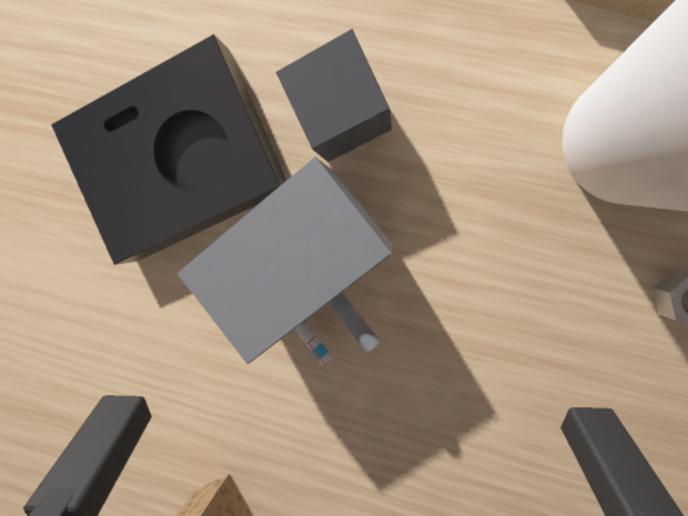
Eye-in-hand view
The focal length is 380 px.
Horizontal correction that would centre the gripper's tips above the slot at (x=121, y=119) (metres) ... 0.14
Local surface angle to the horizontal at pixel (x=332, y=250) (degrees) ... 0
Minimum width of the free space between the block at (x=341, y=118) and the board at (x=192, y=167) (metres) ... 0.02
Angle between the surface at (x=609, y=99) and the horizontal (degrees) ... 84
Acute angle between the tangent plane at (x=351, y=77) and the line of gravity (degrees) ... 90
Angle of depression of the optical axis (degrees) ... 80
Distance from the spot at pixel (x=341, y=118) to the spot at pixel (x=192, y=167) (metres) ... 0.07
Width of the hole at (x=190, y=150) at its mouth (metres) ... 0.03
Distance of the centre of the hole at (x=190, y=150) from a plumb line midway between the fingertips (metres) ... 0.11
